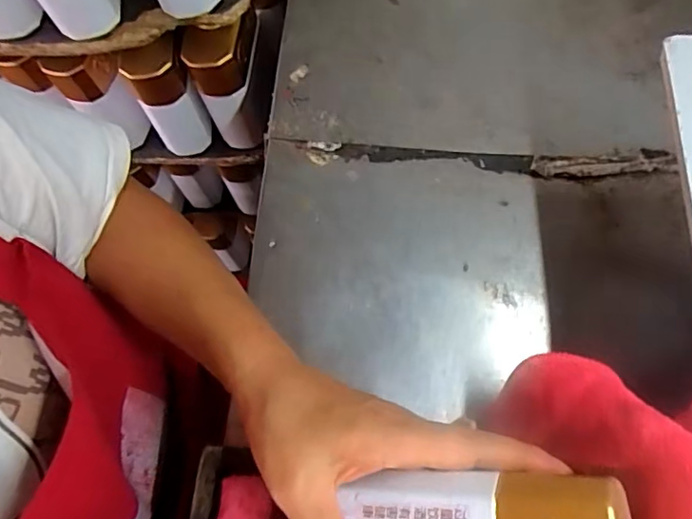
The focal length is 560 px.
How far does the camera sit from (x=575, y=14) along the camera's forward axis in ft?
1.636

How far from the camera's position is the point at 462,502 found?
0.230 meters

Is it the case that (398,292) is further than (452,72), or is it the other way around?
(452,72)

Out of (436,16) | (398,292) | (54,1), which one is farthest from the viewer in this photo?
(436,16)

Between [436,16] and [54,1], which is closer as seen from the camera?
[54,1]

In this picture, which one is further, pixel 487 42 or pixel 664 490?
pixel 487 42

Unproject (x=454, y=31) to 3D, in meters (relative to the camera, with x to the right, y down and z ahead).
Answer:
(0.098, -0.204, 0.499)

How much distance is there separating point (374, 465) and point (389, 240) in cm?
19.7

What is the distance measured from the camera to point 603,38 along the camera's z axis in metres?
0.481

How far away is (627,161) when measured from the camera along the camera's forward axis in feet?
1.423

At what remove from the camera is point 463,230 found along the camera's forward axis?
417mm

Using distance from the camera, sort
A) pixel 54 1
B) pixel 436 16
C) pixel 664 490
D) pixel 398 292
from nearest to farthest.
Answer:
pixel 664 490 < pixel 398 292 < pixel 54 1 < pixel 436 16

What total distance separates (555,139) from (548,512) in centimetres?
31.9

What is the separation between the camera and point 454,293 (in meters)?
0.396

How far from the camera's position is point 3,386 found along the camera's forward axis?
10.66 inches

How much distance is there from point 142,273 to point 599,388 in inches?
10.25

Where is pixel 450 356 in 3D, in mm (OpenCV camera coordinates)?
(71, 66, 379)

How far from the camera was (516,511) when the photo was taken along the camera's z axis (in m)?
0.218

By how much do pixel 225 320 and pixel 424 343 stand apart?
14.6cm

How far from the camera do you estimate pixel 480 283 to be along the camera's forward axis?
15.66 inches

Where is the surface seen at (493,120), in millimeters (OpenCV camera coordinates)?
(121, -114, 456)

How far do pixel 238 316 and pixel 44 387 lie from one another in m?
0.106

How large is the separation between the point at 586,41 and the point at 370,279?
29.3 cm
